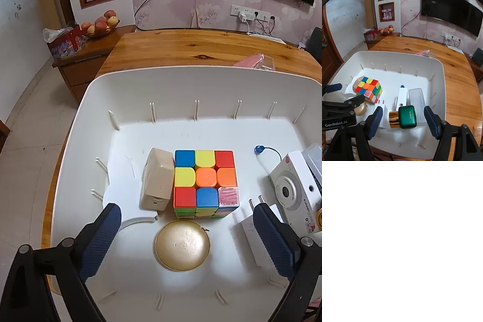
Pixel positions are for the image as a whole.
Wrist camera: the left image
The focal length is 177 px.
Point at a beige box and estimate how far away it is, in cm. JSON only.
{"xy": [156, 184], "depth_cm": 14.9}
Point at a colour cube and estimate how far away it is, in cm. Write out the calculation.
Position in the image: (206, 181)
Edges: (174, 184), (237, 184)
Size in the image = 237 - 174 = 63 px
Real size: about 5.4 cm
Distance from the camera = focal length * real size / size in the image = 177 * 5.4 / 63 = 15.2 cm
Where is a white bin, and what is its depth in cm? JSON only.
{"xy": [185, 85], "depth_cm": 20.1}
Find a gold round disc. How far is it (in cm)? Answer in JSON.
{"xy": [183, 248], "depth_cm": 15.4}
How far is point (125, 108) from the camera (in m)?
0.219
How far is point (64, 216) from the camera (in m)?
0.106
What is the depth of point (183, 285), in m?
0.145
